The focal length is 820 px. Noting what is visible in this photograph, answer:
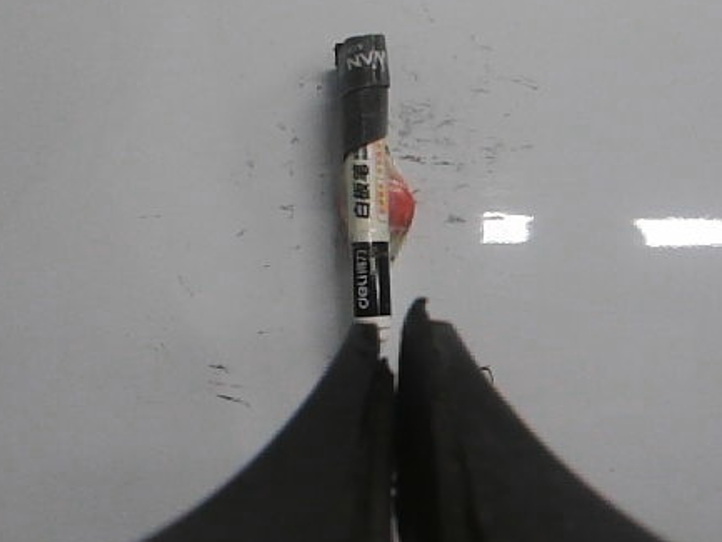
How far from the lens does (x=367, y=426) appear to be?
0.094m

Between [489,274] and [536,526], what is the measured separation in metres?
0.263

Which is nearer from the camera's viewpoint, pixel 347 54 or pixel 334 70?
pixel 347 54

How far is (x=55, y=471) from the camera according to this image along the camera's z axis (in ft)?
1.110

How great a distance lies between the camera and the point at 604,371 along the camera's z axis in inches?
12.76

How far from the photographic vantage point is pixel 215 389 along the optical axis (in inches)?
13.16

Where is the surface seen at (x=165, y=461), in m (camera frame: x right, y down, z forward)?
(-0.076, 0.074, 0.335)

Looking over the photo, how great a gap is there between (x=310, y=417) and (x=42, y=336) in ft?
0.903

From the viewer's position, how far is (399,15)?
33.1 cm

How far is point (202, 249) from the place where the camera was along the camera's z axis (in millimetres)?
334

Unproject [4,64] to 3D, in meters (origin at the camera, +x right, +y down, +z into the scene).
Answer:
(-0.146, -0.085, 0.341)

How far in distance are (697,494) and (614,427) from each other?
0.130 ft

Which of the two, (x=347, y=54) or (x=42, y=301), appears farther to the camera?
(x=42, y=301)

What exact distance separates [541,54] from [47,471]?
0.845ft

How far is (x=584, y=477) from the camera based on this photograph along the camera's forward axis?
324mm

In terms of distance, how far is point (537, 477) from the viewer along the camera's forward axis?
3.05 inches

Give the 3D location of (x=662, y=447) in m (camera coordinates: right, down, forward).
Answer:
(0.118, 0.069, 0.322)

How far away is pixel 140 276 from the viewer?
1.102ft

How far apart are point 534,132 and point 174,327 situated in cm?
16.5

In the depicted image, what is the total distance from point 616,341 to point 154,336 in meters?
0.184

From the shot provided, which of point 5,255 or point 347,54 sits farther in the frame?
point 5,255
